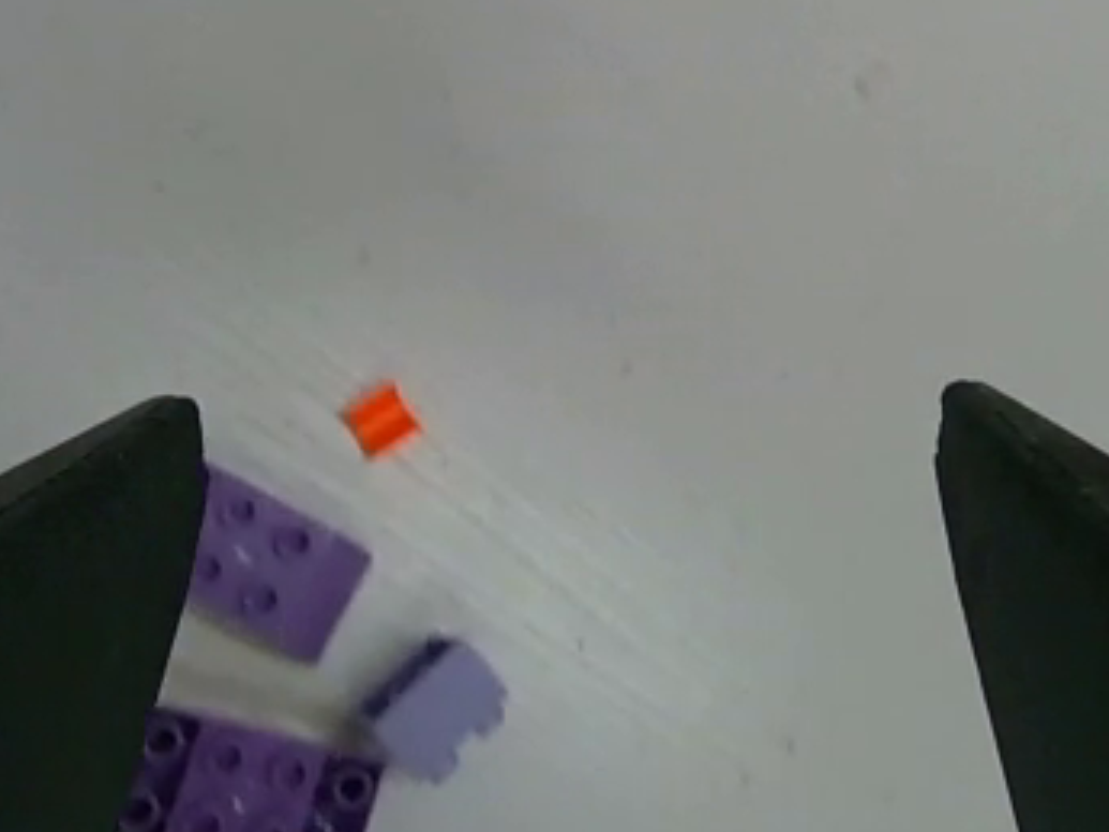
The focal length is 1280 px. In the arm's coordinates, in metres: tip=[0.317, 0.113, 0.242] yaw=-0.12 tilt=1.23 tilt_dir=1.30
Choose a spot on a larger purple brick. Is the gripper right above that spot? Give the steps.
Larger purple brick: at (274, 573)
Spot straight below the gripper: (299, 564)
Gap right in the image: about -0.006 m
Gap up in the image: about -0.003 m
Image right, in the arm's axes = (cos(yaw), sin(yaw)) = (cos(-0.12), sin(-0.12)) = (0.993, -0.120)
Image up, in the arm's axes = (-sin(yaw), cos(yaw)) = (0.120, 0.993)
Move = gap right * image right + gap up * image up = -0.006 * (0.993, -0.120) + (-0.003) * (0.120, 0.993) = (-0.006, -0.002) m
Goal = tip + move = (0.317, 0.113) + (-0.006, -0.002) = (0.311, 0.111) m
Distance to move = sqrt((-0.006)^2 + (-0.002)^2) = 0.006 m
Lined up (within 0.02 m)? 0.006 < 0.02, so yes
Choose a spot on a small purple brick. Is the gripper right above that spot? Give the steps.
Small purple brick: at (448, 695)
Spot straight below the gripper: (299, 564)
Gap right in the image: about 0.038 m
Gap up in the image: about -0.032 m
Image right, in the arm's axes = (cos(yaw), sin(yaw)) = (cos(-0.12), sin(-0.12)) = (0.993, -0.120)
Image up, in the arm's axes = (-sin(yaw), cos(yaw)) = (0.120, 0.993)
Move = gap right * image right + gap up * image up = 0.038 * (0.993, -0.120) + (-0.032) * (0.120, 0.993) = (0.034, -0.036) m
Goal = tip + move = (0.317, 0.113) + (0.034, -0.036) = (0.351, 0.077) m
Distance to move = sqrt(0.034^2 + (-0.036)^2) = 0.050 m
Lined up (within 0.02 m)? 0.050 >= 0.02, so no
